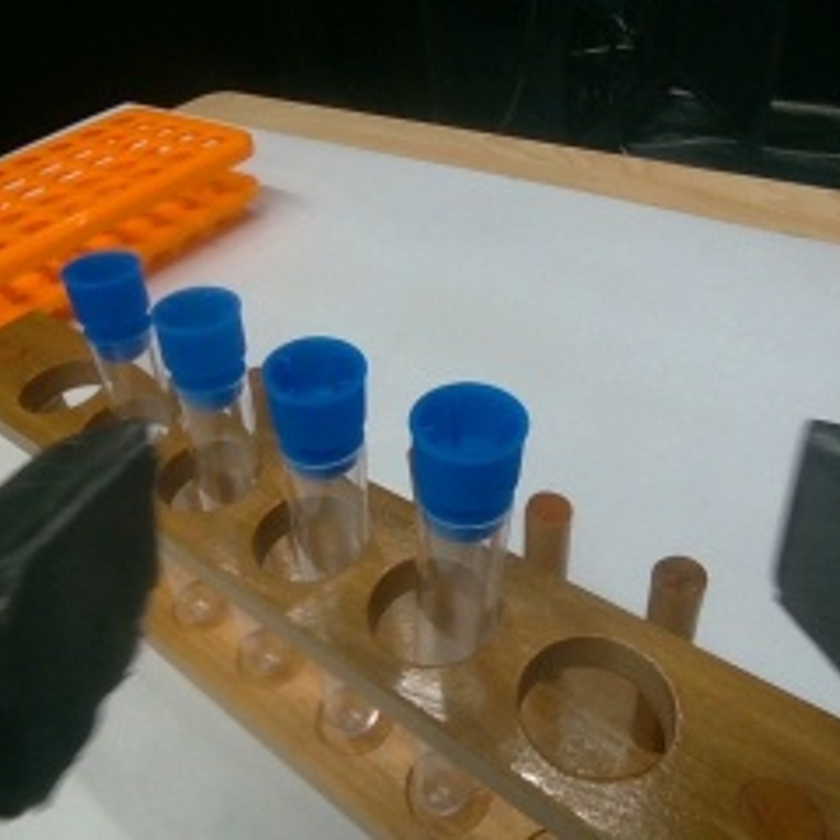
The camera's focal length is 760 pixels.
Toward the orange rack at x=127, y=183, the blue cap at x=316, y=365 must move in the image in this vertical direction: up.
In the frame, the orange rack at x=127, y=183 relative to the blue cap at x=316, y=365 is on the left.
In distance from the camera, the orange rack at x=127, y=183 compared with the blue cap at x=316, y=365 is farther.
